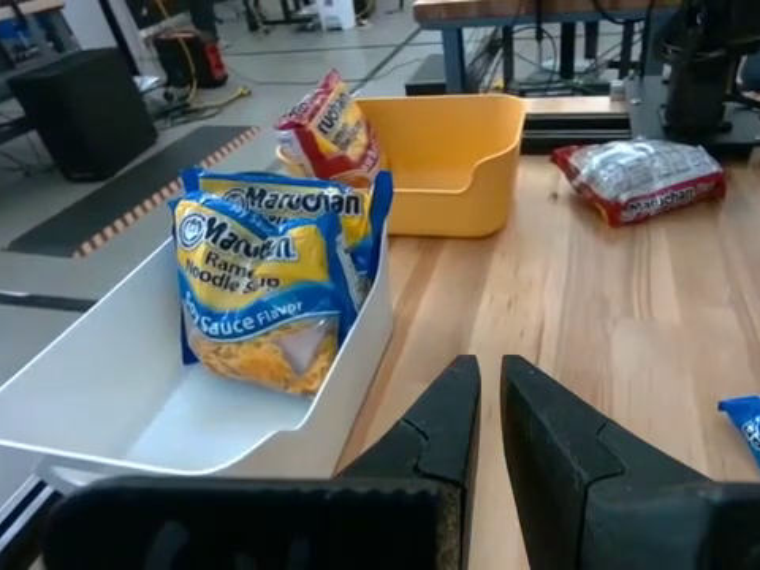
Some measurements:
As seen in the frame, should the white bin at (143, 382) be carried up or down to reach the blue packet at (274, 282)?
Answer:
up
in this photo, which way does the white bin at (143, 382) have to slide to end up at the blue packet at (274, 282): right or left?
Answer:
right
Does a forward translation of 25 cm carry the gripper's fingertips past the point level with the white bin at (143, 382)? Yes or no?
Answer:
yes
